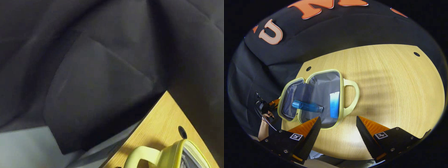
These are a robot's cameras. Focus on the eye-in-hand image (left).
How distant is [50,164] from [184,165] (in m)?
0.798

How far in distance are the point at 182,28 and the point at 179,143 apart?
443 millimetres

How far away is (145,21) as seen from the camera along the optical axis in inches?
18.20

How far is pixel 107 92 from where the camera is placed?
0.583 metres

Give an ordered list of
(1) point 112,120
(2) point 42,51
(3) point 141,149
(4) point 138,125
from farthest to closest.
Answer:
(1) point 112,120, (2) point 42,51, (4) point 138,125, (3) point 141,149

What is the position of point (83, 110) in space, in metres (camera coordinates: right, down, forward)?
(-0.138, 0.138, 0.621)

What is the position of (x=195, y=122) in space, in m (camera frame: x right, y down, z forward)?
(0.372, 0.180, 0.501)

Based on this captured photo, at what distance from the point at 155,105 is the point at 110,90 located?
24.3 centimetres

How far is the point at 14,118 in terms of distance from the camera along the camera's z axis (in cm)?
60.4

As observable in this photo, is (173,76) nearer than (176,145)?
No

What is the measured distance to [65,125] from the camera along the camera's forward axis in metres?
0.672

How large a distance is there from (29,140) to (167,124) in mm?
820

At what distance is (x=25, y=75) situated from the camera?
0.467m

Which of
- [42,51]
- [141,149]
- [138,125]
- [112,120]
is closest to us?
[141,149]

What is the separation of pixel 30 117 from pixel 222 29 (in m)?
1.017

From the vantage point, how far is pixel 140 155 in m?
0.139

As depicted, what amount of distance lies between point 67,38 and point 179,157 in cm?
53.0

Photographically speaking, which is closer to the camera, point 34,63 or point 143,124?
point 143,124

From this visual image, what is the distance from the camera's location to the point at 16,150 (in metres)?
0.587

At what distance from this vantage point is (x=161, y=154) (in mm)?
164

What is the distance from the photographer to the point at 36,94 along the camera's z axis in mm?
598

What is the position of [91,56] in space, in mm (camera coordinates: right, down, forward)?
(-81, -124, 524)
